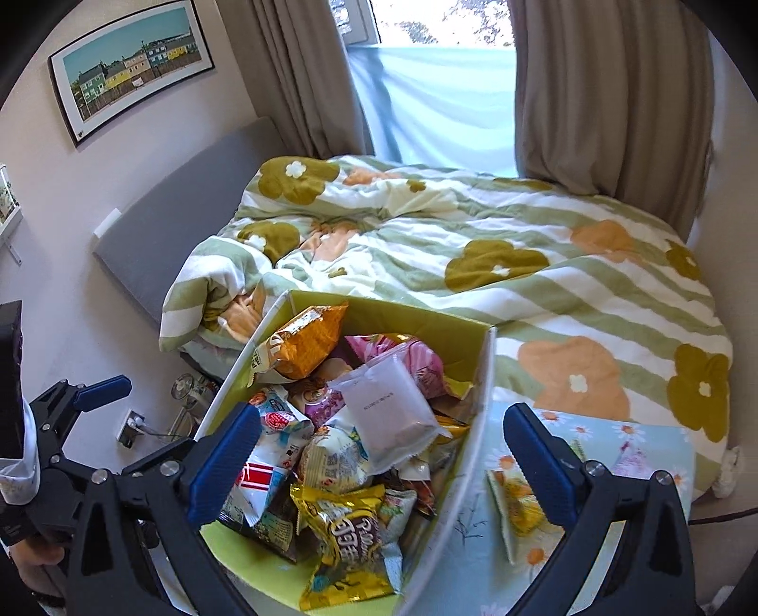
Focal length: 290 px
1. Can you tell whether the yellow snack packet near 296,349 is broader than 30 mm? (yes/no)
Yes.
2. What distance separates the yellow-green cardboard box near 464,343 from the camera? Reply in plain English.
In this image, the depth of the yellow-green cardboard box near 464,343 is roughly 307 mm.
